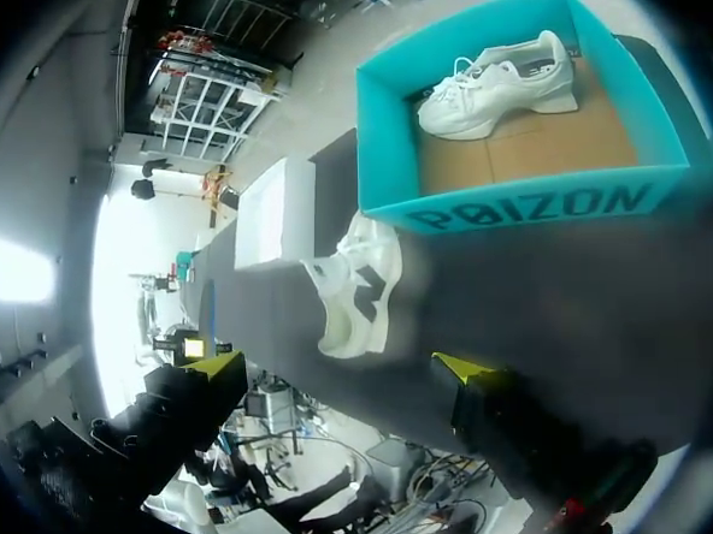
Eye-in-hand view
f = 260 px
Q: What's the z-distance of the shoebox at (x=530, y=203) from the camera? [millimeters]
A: Approx. 221mm.
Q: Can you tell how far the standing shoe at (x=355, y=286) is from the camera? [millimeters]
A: Approx. 433mm.
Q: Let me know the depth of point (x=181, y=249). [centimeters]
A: Approx. 374.5cm.
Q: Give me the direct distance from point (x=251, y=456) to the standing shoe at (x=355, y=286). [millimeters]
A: Approx. 2895mm.
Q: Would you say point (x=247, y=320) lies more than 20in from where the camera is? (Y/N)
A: Y.
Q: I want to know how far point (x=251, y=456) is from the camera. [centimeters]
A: Approx. 207.4cm.
